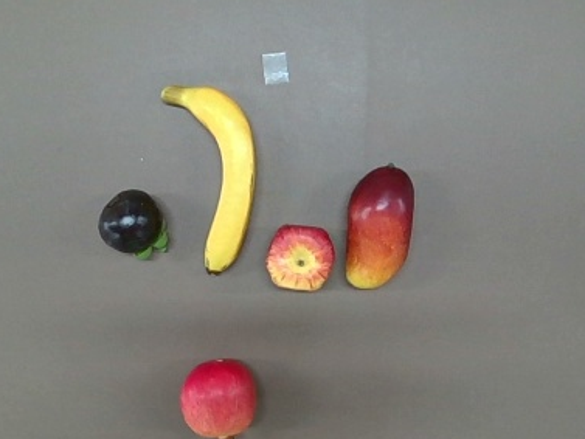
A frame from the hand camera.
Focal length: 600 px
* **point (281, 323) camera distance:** 634 mm
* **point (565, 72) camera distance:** 611 mm
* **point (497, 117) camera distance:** 615 mm
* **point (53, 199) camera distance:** 623 mm
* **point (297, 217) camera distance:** 624 mm
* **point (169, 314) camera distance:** 633 mm
